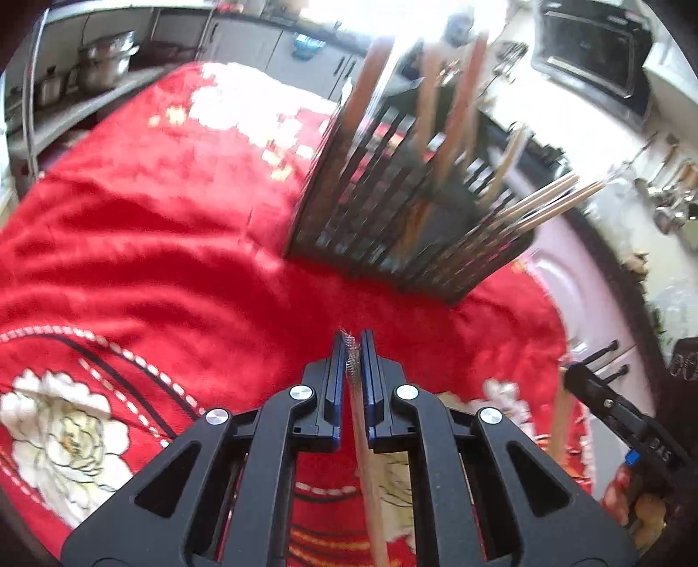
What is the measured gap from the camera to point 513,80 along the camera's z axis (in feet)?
3.866

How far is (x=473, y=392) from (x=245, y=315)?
0.189m

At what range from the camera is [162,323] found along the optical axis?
0.124 meters

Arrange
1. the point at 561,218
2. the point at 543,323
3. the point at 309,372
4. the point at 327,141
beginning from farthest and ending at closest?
the point at 561,218, the point at 543,323, the point at 327,141, the point at 309,372

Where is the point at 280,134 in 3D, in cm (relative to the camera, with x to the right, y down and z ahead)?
(-8.7, -18.4, 30.2)

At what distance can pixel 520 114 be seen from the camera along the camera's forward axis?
3.799 ft

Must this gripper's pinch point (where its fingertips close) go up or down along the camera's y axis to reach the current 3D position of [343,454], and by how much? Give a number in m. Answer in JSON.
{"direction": "down", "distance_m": 0.063}

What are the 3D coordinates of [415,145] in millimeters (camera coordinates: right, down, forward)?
(49, -97, 175)

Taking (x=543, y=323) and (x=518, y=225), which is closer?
(x=518, y=225)

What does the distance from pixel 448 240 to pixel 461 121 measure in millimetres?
90

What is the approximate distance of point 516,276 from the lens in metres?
0.362

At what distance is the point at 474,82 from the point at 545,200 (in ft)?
0.411

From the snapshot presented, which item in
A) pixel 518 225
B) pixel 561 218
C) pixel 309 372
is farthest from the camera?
pixel 561 218

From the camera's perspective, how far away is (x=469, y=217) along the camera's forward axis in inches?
6.67

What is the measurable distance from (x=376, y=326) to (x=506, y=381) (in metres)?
0.159

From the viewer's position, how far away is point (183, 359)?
4.73 inches

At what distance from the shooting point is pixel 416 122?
6.61 inches

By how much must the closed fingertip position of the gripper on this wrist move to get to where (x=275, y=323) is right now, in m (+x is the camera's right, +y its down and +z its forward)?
(-0.044, -0.007, 0.026)

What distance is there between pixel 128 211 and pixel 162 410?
0.138 meters

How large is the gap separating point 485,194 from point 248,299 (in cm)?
21.7

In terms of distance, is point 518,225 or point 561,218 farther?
point 561,218

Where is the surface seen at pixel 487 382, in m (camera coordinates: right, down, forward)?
(0.127, 0.096, 0.209)

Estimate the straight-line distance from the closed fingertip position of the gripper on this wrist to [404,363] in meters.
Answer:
0.069

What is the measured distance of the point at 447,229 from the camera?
0.180 meters

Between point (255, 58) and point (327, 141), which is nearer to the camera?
point (327, 141)

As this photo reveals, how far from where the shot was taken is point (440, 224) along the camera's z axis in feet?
0.580

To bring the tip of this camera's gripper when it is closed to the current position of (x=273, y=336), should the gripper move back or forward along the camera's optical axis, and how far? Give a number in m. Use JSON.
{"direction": "forward", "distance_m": 0.023}
